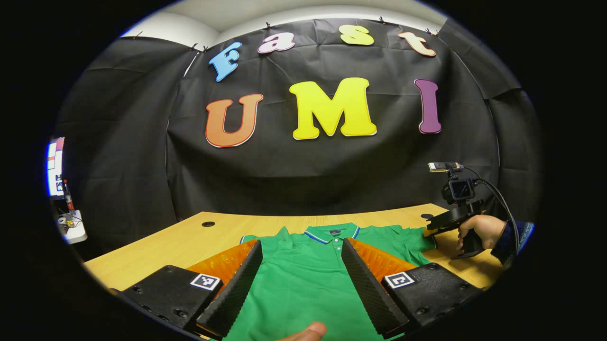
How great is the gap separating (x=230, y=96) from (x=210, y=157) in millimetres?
353

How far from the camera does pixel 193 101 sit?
22.71 inches

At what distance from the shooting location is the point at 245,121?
0.606 meters

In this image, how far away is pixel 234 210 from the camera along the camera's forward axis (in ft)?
2.144

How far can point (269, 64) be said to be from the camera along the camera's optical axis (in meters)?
0.566

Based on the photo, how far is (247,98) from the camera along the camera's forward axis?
59.7 cm

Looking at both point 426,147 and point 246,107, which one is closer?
point 426,147

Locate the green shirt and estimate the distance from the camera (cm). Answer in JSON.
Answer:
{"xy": [304, 279], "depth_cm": 23.8}

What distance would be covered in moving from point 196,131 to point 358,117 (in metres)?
0.746

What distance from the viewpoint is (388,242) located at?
1.021 ft

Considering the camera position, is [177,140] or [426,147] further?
[177,140]

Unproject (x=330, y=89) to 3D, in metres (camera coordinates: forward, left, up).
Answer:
(0.527, -0.110, 0.390)

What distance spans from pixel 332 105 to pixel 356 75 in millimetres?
207

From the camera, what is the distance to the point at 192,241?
0.338 m

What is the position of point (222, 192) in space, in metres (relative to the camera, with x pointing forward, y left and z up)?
(0.639, 0.380, -0.101)

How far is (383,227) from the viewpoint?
0.393 m

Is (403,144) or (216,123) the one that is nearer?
(403,144)

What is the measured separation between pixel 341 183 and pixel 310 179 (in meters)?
0.126
